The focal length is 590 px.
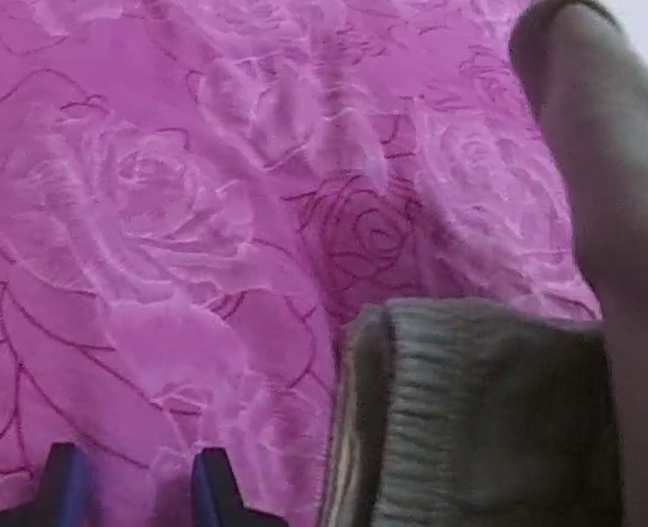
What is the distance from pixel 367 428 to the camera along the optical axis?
0.488 ft

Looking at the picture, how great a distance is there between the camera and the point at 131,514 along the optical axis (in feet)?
0.374

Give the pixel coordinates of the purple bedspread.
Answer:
(61, 156)

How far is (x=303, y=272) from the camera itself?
176 mm

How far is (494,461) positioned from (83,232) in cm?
12.5

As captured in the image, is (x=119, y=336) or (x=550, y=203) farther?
(x=550, y=203)

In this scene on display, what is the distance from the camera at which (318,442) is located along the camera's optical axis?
5.82 inches

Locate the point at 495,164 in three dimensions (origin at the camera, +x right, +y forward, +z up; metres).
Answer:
(0.077, 0.248, 0.043)

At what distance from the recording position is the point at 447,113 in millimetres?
255

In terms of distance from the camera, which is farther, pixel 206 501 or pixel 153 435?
pixel 153 435

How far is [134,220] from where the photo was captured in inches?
6.45

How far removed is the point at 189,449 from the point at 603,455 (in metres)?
0.118

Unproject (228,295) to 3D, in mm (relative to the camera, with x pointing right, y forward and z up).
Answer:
(-27, 163, -9)

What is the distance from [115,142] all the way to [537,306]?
160 mm

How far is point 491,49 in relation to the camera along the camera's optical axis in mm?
320

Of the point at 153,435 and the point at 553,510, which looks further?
the point at 553,510

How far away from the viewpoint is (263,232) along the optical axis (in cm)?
18.1

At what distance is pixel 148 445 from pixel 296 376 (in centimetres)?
4.7
